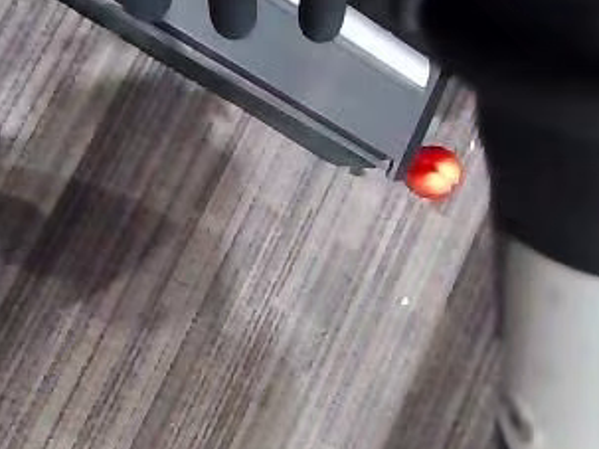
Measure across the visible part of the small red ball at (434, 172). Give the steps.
Actual size ≈ 6.3 cm
Endpoints: (421, 199), (448, 146)
Size in pixels = √((448 - 421)² + (199 - 146)²) = 59 px
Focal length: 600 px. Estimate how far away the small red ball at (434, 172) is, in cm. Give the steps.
Distance = focal length × actual size / size in pixels = 600 × 6.3 / 59 = 64.1 cm
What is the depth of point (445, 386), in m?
0.693
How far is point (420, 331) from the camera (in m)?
0.678
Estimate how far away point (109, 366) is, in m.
0.576
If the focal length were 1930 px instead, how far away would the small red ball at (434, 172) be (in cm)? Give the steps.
Distance = focal length × actual size / size in pixels = 1930 × 6.3 / 59 = 206.1 cm
